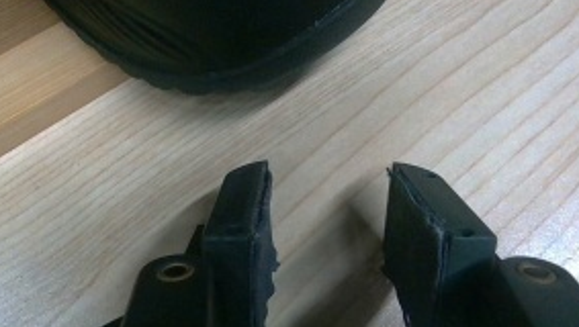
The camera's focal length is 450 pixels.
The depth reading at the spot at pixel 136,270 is 106 millimeters.
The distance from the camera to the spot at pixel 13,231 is 110 millimeters.
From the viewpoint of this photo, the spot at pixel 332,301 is 103 millimeters away.
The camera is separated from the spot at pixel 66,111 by 122 millimeters.
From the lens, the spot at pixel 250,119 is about 124 millimeters away.
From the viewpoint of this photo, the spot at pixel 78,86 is 120 millimeters away.
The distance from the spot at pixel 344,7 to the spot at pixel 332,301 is 67 millimeters.
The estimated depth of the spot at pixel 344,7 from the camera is 98 millimeters.
